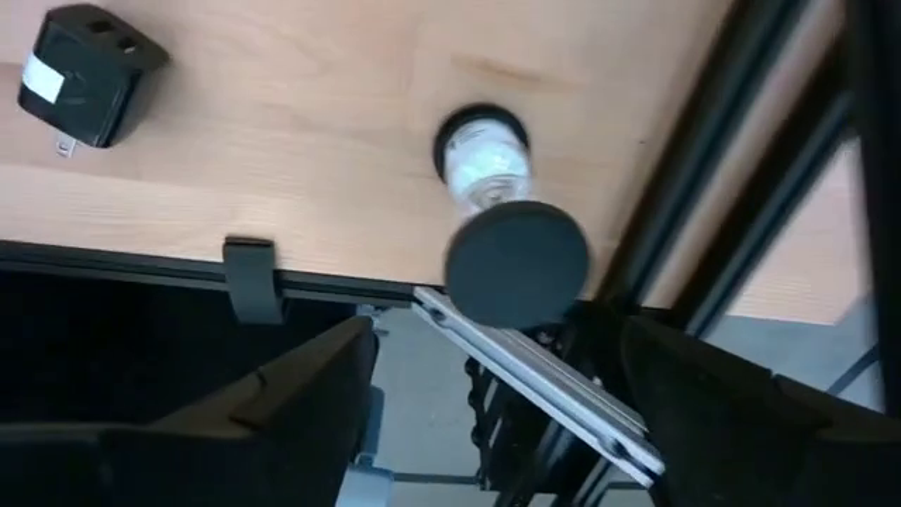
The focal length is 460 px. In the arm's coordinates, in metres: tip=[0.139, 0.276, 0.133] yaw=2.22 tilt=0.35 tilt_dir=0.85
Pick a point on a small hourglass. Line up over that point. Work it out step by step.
Small hourglass: pixel (510, 254)
Going straight down, the gripper lands at: (478, 229)
Offset right in the picture ≈ 0.011 m
Offset up in the picture ≈ -0.009 m
Picture right, in the arm's axes = (cos(yaw), sin(yaw)) = (cos(2.22), sin(2.22)) = (-0.605, 0.797)
Picture up, in the arm's axes = (-sin(yaw), cos(yaw)) = (-0.797, -0.605)
Move = offset right * picture right + offset up * picture up = 0.011 * (-0.605, 0.797) + (-0.009) * (-0.797, -0.605) = (0.001, 0.014) m
Target = tip + move = (0.139, 0.276) + (0.001, 0.014) = (0.140, 0.290) m
Distance to move = sqrt(0.001^2 + 0.014^2) = 0.014 m
Lined up before moving (within 0.02 m)? 0.014 < 0.02, so yes
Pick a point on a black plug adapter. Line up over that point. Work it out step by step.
Black plug adapter: pixel (87, 76)
Going straight down, the gripper lands at: (478, 229)
Offset right in the picture ≈ -0.139 m
Offset up in the picture ≈ 0.027 m
Picture right, in the arm's axes = (cos(yaw), sin(yaw)) = (cos(2.22), sin(2.22)) = (-0.605, 0.797)
Picture up, in the arm's axes = (-sin(yaw), cos(yaw)) = (-0.797, -0.605)
Move = offset right * picture right + offset up * picture up = -0.139 * (-0.605, 0.797) + 0.027 * (-0.797, -0.605) = (0.063, -0.127) m
Target = tip + move = (0.139, 0.276) + (0.063, -0.127) = (0.202, 0.149) m
Distance to move = sqrt(0.063^2 + (-0.127)^2) = 0.142 m
Lined up before moving (within 0.02 m)? 0.142 >= 0.02, so no
